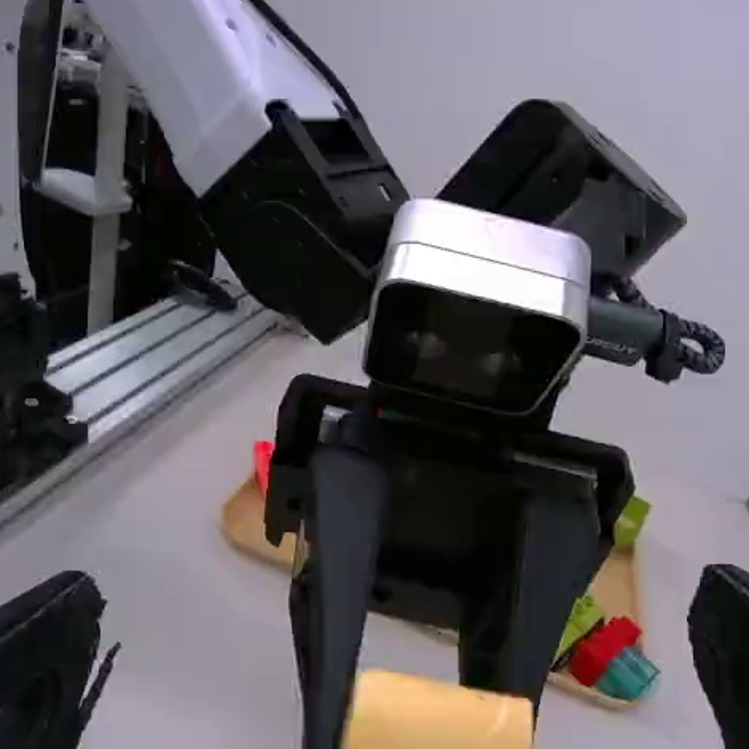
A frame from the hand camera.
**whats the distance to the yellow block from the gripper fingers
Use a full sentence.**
Measured from the fingertips, the yellow block is 2.7 cm away.

